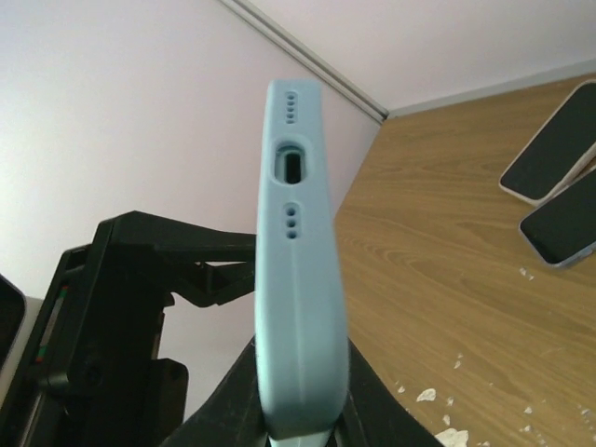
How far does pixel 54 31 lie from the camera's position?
0.621 metres

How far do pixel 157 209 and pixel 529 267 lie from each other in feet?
2.086

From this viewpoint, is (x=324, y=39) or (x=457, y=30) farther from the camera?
(x=324, y=39)

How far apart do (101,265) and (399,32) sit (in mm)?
590

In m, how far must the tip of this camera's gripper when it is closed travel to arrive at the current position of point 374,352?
0.461

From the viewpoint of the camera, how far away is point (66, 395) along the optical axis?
122mm

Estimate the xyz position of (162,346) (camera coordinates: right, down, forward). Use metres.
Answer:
(-0.290, 0.258, 0.767)

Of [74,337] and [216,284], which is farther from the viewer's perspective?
[216,284]

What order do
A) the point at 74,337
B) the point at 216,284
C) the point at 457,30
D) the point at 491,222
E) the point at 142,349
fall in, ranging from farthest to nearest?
the point at 457,30, the point at 491,222, the point at 216,284, the point at 142,349, the point at 74,337

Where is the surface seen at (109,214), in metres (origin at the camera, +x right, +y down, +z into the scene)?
(-0.367, -0.020, 0.700)

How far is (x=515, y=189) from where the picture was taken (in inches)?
16.98

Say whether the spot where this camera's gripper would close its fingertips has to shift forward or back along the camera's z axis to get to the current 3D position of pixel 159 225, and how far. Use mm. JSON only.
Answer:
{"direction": "forward", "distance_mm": 59}

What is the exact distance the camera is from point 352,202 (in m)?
0.774

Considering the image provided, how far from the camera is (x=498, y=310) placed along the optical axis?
393 millimetres

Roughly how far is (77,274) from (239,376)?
0.110 meters

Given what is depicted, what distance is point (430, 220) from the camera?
0.547 m

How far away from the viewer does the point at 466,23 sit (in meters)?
0.491

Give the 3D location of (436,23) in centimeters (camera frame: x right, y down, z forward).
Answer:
(19.6, -28.8, 51.7)

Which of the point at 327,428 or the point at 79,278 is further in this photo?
the point at 79,278

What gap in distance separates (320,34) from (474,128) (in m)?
0.341

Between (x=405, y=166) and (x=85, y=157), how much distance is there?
0.591 metres

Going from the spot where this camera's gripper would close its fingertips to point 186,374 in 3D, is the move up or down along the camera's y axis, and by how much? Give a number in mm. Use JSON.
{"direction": "down", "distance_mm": 39}

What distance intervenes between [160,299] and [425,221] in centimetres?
46.2

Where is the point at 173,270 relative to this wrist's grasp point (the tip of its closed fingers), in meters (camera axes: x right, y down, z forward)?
(-0.057, -0.013, 0.066)

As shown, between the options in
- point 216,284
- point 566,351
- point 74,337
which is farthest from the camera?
point 566,351

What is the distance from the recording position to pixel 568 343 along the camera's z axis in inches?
12.77

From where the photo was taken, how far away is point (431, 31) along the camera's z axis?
21.07 inches
